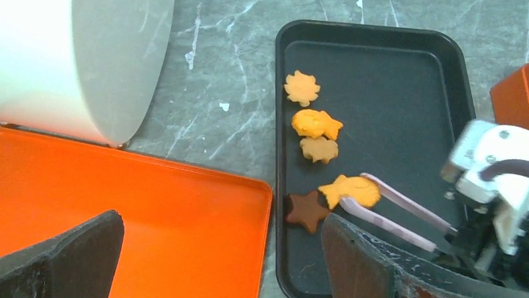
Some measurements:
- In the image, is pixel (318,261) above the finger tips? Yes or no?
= no
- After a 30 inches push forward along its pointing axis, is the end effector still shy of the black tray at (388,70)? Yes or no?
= no
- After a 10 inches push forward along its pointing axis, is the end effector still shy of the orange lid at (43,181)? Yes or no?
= no
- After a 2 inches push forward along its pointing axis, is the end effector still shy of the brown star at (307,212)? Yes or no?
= yes
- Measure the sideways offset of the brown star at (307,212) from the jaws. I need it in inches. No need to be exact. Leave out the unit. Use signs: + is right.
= +3
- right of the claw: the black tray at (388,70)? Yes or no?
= yes
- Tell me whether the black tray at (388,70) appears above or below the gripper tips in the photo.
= above
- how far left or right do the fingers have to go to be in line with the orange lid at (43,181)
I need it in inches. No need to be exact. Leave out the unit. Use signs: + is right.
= -8
